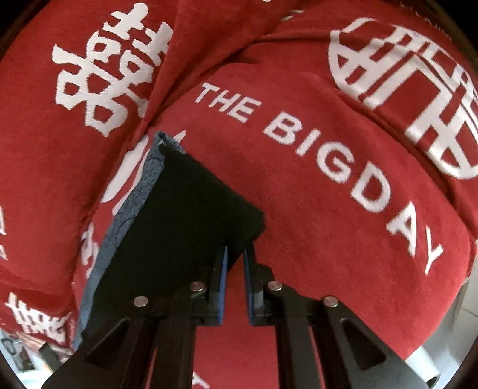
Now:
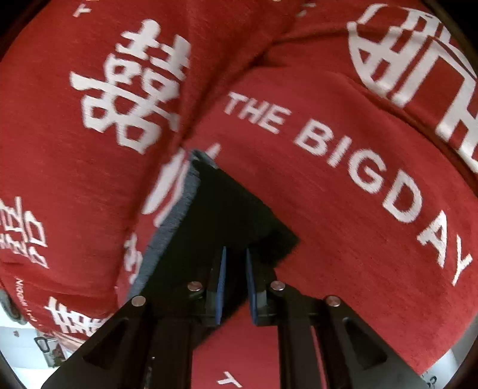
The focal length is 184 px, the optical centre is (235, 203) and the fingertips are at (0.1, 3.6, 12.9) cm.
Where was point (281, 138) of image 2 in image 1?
[250, 127]
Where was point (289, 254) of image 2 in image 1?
[255, 243]
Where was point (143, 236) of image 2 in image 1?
[101, 226]
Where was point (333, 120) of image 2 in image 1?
[304, 114]
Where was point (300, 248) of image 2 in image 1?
[268, 236]
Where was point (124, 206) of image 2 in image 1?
[84, 192]
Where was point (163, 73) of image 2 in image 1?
[141, 56]
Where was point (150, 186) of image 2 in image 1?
[111, 172]
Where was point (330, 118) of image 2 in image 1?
[301, 112]
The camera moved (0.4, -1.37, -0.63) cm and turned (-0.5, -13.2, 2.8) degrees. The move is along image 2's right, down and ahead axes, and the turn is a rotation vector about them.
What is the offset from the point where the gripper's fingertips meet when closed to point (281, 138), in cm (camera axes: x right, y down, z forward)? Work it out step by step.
Same point in image 1: (250, 127)
Lens distortion: small
With the camera's turn undone = (250, 127) rotated by (0.5, 13.2, -2.8) degrees = (290, 120)
Shift in y = 120 - 138 = -18 px
Pixels from centre = 120 - 203 = -83 px
Depth = (focal length · move down - pixels from centre · move ahead) / shift = (184 · (-1.37) - (-83) · (-0.63)) / (-18) = (-252.08 - 52.29) / (-18) = -304.37 / (-18) = 16.9 cm
Right of the camera ≈ 4.6 cm
Down from the camera ≈ -6.4 cm
Offset = (right, down, depth) - fingertips = (4.6, -6.4, 16.9) - (0.1, 3.6, 12.9) = (4.5, -10.0, 4.0) cm
If I closed now, would that point be between the fingertips? no
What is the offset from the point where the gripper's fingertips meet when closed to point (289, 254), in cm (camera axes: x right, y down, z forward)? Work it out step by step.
Same point in image 1: (255, 243)
Lens distortion: too large to triangulate
Estimated depth ≈ 13.9 cm
Right of the camera ≈ 4.3 cm
Down from the camera ≈ 4.0 cm
Offset = (right, down, depth) - fingertips = (4.3, 4.0, 13.9) - (0.1, 3.6, 12.9) = (4.2, 0.4, 1.0) cm
If I closed now, would that point be between the fingertips? maybe
